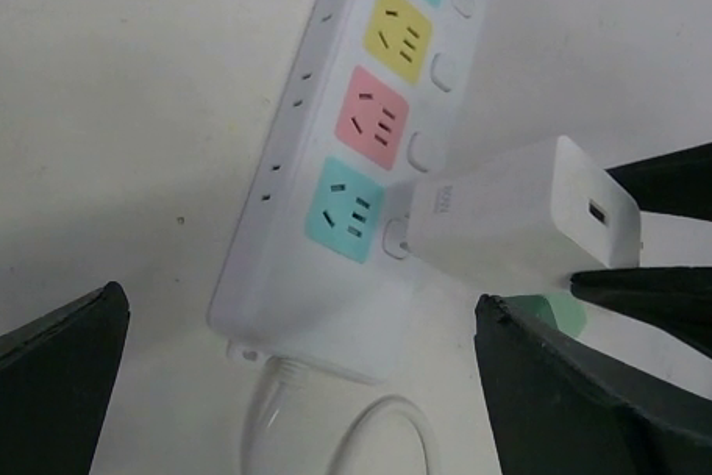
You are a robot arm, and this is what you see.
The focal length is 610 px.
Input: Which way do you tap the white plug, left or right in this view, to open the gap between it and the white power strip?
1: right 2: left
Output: 1
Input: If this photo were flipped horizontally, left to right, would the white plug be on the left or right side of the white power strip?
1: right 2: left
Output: 2
